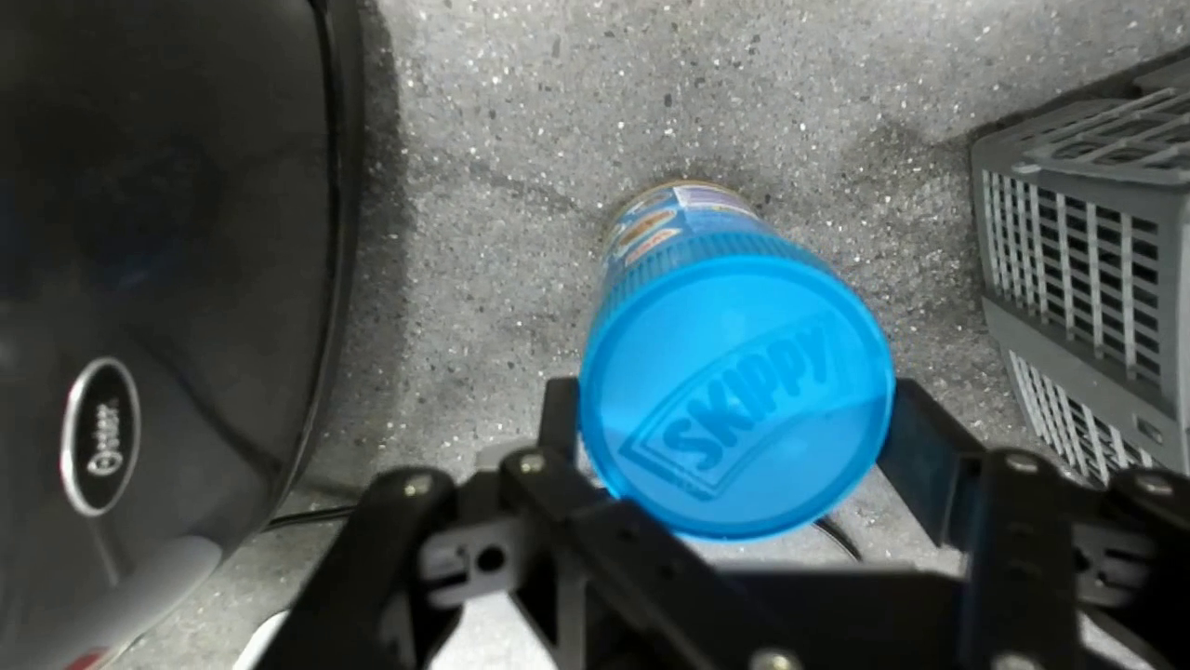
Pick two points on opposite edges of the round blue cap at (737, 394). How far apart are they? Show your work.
Real span ≈ 7.1 cm
Endpoints: (737, 256), (737, 540)
Span in the image = 540 - 256 = 284 px
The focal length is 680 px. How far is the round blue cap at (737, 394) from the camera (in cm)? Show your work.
Depth = focal length × real span / span in the image = 680 × 7.1 / 284 = 17.0 cm
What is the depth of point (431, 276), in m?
0.291
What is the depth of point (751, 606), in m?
0.078
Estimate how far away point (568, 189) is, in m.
0.277
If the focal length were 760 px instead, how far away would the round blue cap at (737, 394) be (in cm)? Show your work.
Depth = focal length × real span / span in the image = 760 × 7.1 / 284 = 19.0 cm
